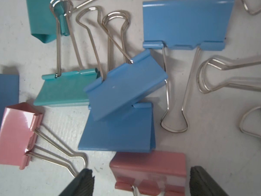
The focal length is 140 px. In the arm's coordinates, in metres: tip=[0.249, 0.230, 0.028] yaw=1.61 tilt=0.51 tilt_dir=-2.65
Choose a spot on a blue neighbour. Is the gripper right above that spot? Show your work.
Blue neighbour: at (116, 131)
Spot straight below the gripper: (138, 173)
Offset right in the image ≈ -0.013 m
Offset up in the image ≈ 0.025 m
Image right, in the arm's axes = (cos(yaw), sin(yaw)) = (cos(1.61), sin(1.61)) = (-0.039, 0.999)
Image up, in the arm's axes = (-sin(yaw), cos(yaw)) = (-0.999, -0.039)
Move = offset right × image right + offset up × image up = -0.013 × (-0.039, 0.999) + 0.025 × (-0.999, -0.039) = (-0.024, -0.014) m
Goal = tip + move = (0.249, 0.230) + (-0.024, -0.014) = (0.225, 0.216) m
Distance to move = √((-0.024)² + (-0.014)²) = 0.028 m
Lined up (within 0.02 m)? 0.028 ≥ 0.02, so no
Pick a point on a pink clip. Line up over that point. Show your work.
Pink clip: at (150, 162)
Spot straight below the gripper: (138, 173)
Offset right in the image ≈ 0.008 m
Offset up in the image ≈ 0.007 m
Image right, in the arm's axes = (cos(yaw), sin(yaw)) = (cos(1.61), sin(1.61)) = (-0.039, 0.999)
Image up, in the arm's axes = (-sin(yaw), cos(yaw)) = (-0.999, -0.039)
Move = offset right × image right + offset up × image up = 0.008 × (-0.039, 0.999) + 0.007 × (-0.999, -0.039) = (-0.007, 0.008) m
Goal = tip + move = (0.249, 0.230) + (-0.007, 0.008) = (0.242, 0.238) m
Distance to move = √((-0.007)² + 0.008²) = 0.011 m
Already lined up (within 0.02 m)? 0.011 < 0.02, so yes
